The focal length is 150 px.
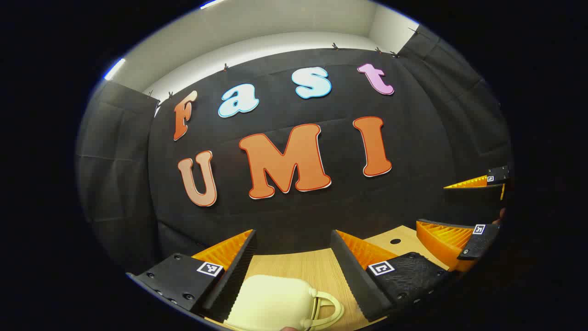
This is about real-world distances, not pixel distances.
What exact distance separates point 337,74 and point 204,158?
96.6 cm

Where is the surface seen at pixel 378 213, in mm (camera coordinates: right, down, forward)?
(466, 275, 679)

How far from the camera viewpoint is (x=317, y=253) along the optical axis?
67.7cm

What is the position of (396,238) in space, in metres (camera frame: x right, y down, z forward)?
(0.547, 0.422, 0.556)

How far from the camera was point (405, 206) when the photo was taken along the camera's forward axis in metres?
0.68

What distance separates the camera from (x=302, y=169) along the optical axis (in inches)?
27.05

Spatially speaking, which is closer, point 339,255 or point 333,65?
point 339,255

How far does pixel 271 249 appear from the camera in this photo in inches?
28.28

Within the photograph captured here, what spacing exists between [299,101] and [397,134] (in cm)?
59.0

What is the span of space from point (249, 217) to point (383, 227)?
0.77 metres

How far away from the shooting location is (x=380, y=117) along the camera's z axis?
67.7 centimetres

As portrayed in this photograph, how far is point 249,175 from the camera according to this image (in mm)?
704

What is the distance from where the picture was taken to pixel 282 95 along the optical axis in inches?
27.21

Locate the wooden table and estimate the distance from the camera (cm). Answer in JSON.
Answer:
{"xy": [298, 266], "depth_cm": 56.2}

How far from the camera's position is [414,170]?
2.196 ft

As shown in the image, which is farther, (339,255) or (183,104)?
(183,104)

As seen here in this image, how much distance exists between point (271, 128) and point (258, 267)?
0.81 metres

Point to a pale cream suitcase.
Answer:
(271, 304)

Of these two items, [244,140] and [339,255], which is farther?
[244,140]
